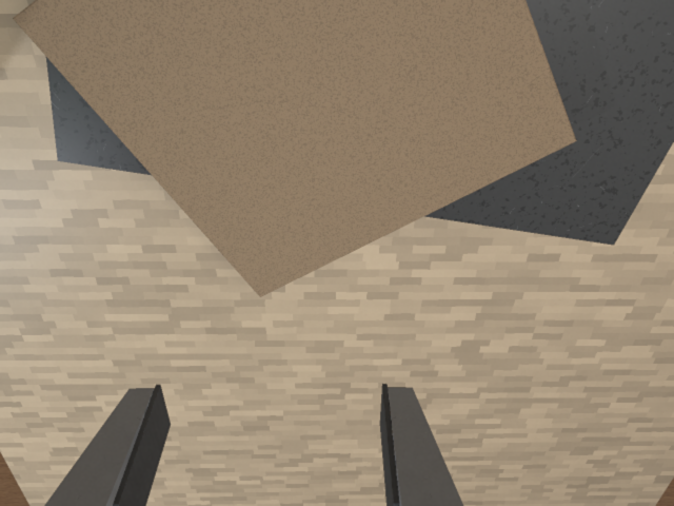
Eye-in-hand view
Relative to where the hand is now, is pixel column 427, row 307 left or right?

right

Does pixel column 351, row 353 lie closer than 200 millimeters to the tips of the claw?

no

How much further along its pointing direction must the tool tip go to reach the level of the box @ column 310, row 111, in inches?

9.9 inches

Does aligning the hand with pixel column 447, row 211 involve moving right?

yes

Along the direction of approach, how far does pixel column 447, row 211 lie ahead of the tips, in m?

0.280 meters

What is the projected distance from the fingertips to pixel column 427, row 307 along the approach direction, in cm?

28.4 centimeters

